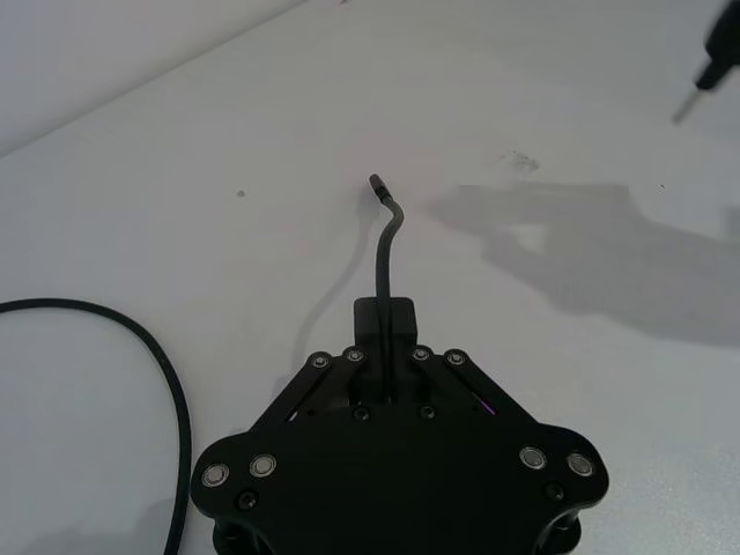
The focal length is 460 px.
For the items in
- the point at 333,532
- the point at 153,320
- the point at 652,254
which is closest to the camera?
the point at 333,532

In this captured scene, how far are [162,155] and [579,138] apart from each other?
298mm

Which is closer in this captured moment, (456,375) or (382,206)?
(456,375)

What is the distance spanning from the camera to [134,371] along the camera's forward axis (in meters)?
0.203

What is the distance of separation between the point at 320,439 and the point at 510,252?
18.7 centimetres

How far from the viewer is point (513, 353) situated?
0.713 ft

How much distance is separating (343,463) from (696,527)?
6.49 inches

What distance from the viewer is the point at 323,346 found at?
0.214 m

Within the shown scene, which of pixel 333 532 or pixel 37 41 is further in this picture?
pixel 37 41

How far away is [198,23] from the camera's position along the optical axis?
1.195ft

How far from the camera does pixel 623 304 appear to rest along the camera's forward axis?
0.798ft

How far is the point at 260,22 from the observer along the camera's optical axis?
1.374 feet

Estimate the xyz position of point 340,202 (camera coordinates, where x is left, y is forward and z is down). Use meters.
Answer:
(0.019, 0.276, -0.041)

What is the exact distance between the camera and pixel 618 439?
195 millimetres

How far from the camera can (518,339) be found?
222 millimetres

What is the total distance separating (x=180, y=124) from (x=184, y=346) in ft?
0.581

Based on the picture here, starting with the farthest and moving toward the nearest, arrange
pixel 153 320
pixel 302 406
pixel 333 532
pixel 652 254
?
pixel 652 254 > pixel 153 320 > pixel 302 406 > pixel 333 532

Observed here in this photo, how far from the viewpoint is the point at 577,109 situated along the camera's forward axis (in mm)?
371

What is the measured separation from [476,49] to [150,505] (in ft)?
1.407

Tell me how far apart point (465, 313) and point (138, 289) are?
165mm

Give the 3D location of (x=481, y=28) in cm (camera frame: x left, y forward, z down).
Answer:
(-11.0, 45.3, -24.2)

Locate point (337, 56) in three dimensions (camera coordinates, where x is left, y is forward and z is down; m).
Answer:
(0.030, 0.391, -0.185)

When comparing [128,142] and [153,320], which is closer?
[153,320]
